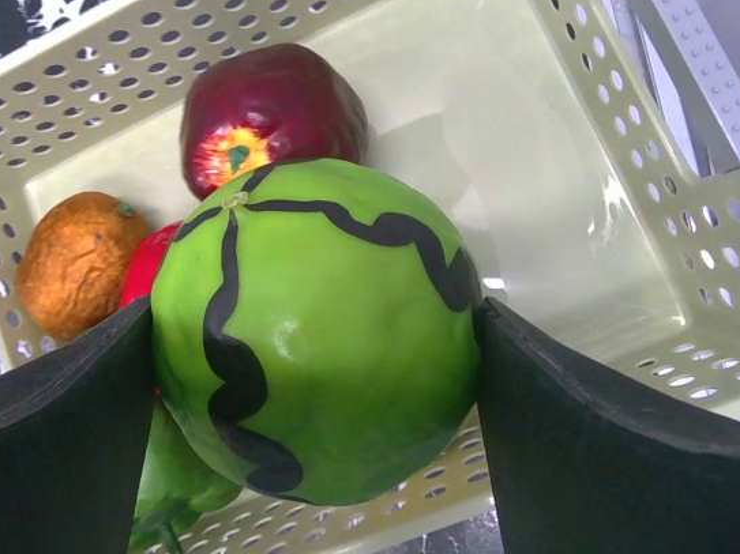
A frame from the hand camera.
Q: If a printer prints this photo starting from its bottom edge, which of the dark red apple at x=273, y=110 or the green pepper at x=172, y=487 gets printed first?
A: the green pepper
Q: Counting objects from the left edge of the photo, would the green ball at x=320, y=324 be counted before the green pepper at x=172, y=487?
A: no
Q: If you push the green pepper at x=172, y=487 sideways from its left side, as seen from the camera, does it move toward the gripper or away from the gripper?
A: toward the gripper
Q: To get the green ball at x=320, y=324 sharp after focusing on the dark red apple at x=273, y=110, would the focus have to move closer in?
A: yes
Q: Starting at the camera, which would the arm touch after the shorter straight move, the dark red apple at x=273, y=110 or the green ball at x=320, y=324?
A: the green ball
